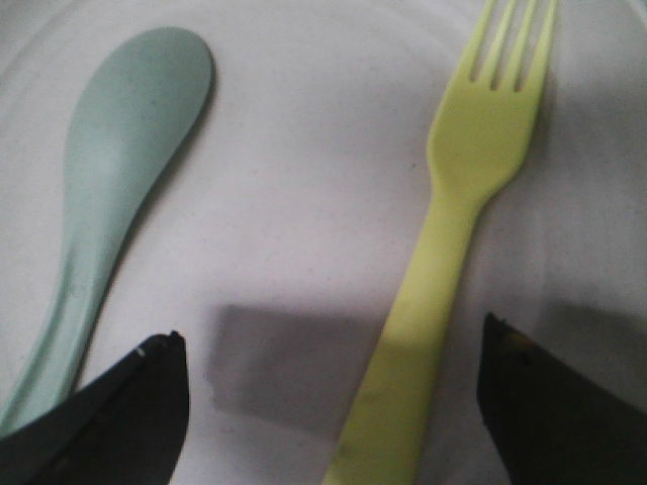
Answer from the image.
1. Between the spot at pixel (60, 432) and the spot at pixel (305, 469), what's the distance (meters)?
approximately 0.082 m
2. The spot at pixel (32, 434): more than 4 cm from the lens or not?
yes
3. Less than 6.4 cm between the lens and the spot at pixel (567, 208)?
no
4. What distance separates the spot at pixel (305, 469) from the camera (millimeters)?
approximately 139 mm
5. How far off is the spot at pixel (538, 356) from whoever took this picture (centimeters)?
approximately 9.5 cm
